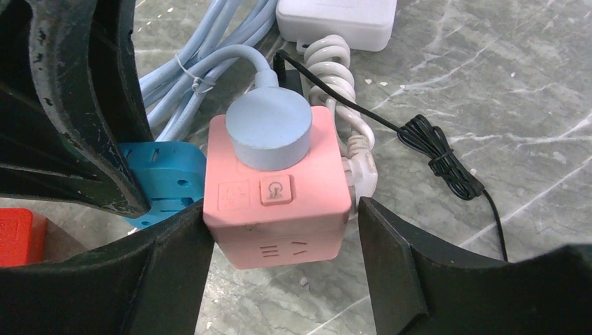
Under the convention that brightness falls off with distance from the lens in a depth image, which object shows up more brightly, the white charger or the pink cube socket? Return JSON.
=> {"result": "the pink cube socket"}
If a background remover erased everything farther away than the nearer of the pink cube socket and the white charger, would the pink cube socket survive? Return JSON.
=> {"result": "yes"}
